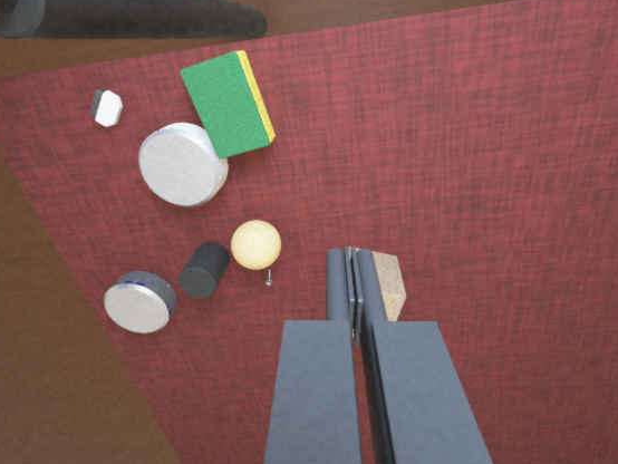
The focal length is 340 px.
Q1. Along the viewing direction, how far away is the sponge located at (x=229, y=104), in cm? No need to be exact. Reply in plain English.
A1. Somewhere near 32 cm.

Q2. what depth is the can located at (x=182, y=165) at
In cm, please. No need to be exact. Reply in plain English.
A2. The depth is 35 cm.

Q3. What's the distance to the ball located at (x=256, y=244) from the camera position, in cm? No need to be exact. Reply in plain English.
A3. That's 37 cm.

